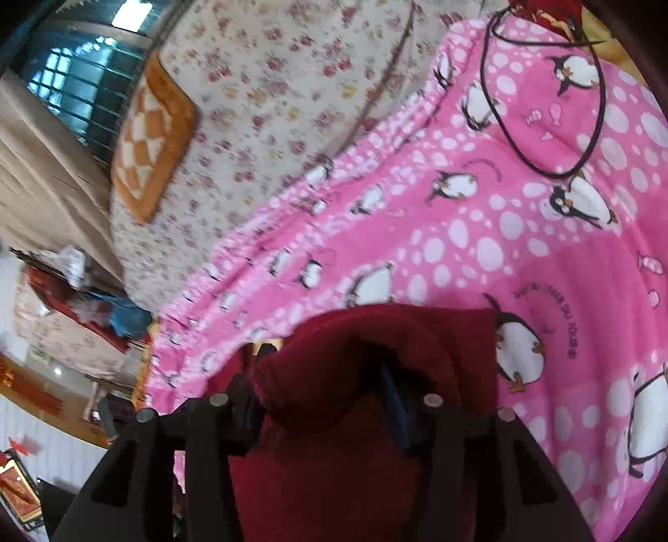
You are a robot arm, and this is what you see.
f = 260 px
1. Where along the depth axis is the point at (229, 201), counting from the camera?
0.462 metres.
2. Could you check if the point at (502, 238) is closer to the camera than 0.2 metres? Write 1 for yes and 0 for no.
1
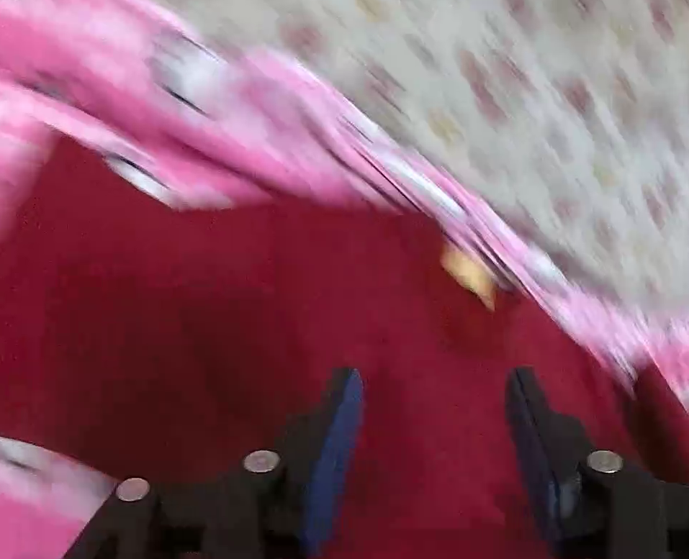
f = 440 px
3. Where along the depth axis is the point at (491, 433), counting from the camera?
0.239 metres.
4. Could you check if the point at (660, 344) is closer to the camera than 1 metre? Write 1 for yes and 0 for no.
1
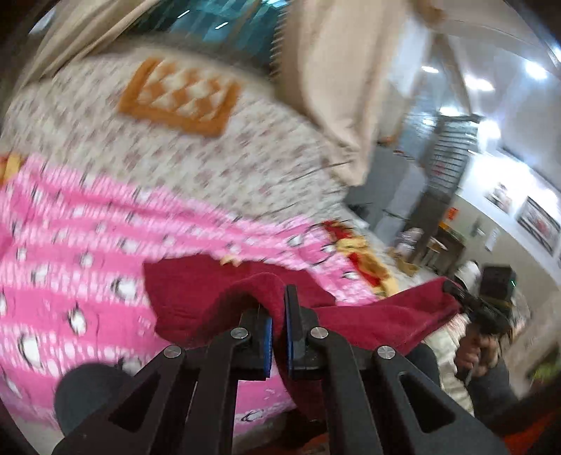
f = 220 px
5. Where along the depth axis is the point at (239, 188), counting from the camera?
0.754 metres.
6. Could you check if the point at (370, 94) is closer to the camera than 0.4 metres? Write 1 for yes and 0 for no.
0
